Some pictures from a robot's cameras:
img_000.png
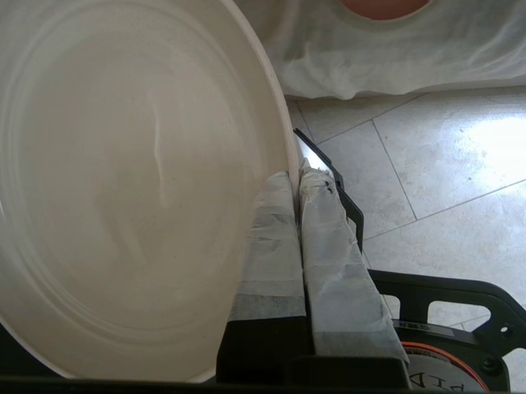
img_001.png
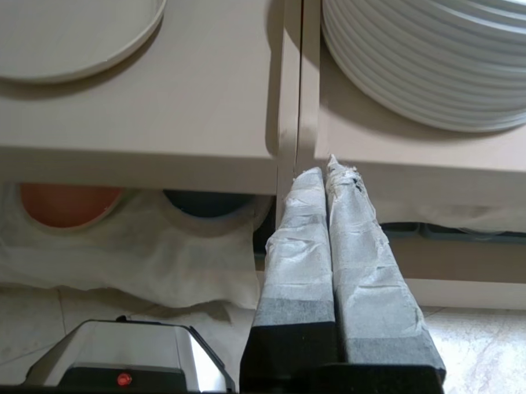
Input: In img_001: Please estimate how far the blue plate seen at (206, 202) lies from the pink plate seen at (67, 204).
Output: 27.0 cm.
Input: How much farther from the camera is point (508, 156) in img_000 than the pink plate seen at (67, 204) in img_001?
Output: 20.3 cm.
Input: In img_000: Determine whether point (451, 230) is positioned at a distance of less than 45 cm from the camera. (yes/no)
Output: No.
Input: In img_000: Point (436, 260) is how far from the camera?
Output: 103.4 cm.
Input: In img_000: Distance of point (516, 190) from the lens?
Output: 95.2 cm.
